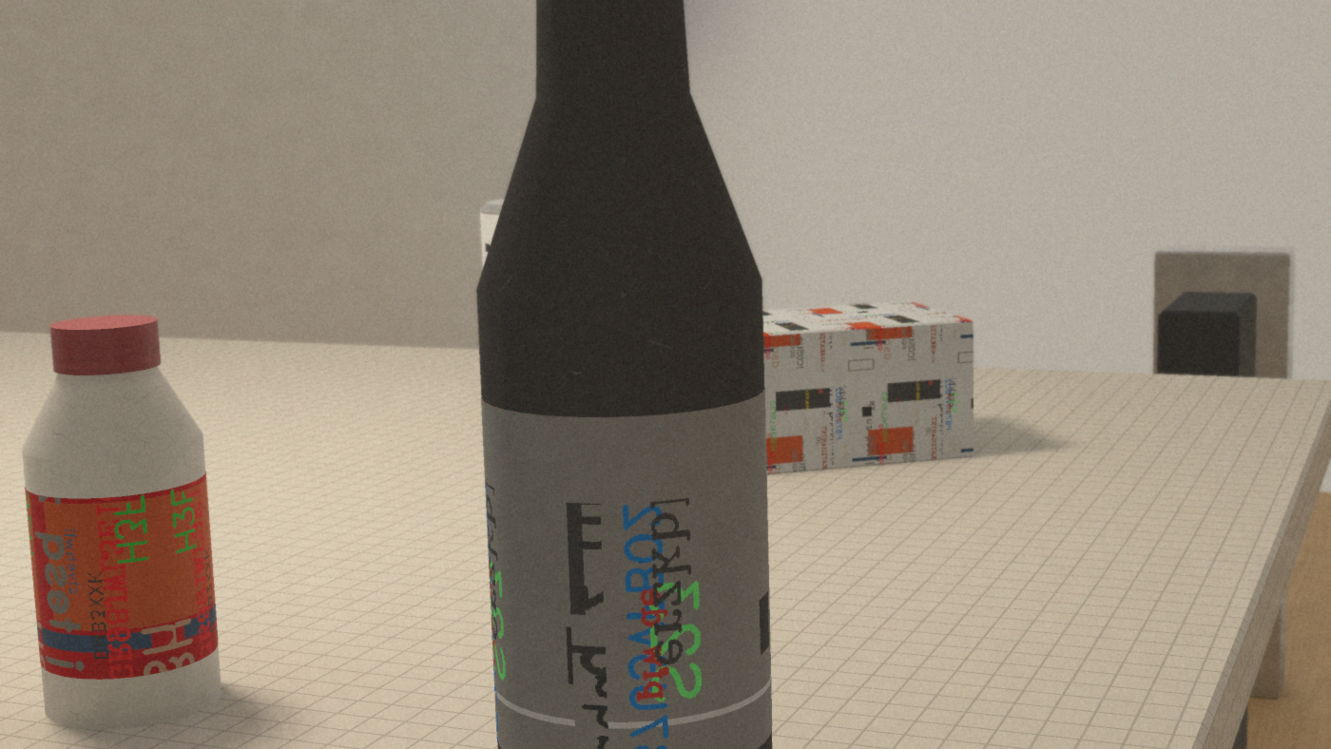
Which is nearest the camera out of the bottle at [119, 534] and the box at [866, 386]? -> the bottle
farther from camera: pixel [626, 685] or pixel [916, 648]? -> pixel [916, 648]
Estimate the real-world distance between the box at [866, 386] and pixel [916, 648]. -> around 26.7 centimetres
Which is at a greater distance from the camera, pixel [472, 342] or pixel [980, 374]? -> pixel [472, 342]
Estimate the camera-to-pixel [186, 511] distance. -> around 54.4 centimetres
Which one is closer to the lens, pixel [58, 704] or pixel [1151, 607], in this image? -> pixel [58, 704]
